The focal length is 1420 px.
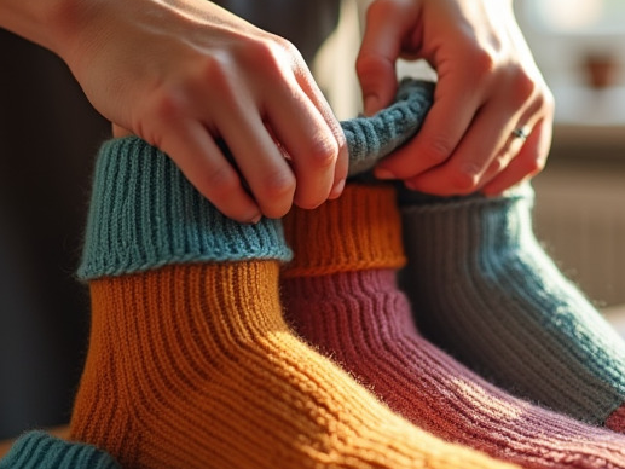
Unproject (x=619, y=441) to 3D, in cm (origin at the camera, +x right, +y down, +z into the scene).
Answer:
(13, 9, 61)

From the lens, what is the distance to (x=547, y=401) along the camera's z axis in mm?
699

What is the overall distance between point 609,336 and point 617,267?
120 cm

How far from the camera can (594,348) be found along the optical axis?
0.71 meters

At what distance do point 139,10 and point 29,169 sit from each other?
13.6 inches

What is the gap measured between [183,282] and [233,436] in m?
0.07

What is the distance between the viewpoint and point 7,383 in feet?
3.15

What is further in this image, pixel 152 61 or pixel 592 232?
pixel 592 232

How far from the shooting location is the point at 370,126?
0.68 metres

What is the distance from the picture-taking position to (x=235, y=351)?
0.63 metres

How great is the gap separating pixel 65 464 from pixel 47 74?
0.41 metres

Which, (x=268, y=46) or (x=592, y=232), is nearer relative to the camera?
(x=268, y=46)

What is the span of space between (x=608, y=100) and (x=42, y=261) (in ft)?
4.14

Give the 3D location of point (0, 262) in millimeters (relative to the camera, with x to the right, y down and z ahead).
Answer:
(-205, 19, 960)

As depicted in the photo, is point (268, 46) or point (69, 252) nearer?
point (268, 46)

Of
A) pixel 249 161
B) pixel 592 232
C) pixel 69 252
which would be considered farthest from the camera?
pixel 592 232

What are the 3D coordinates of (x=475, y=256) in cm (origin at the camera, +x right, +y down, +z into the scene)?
(9, 1, 74)

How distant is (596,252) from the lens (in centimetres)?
192

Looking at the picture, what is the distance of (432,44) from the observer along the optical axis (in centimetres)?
76

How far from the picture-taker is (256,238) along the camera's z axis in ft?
2.12

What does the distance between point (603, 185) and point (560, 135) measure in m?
0.15

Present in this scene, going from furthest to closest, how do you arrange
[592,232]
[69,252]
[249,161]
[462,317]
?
[592,232], [69,252], [462,317], [249,161]

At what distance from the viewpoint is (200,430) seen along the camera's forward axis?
63 centimetres
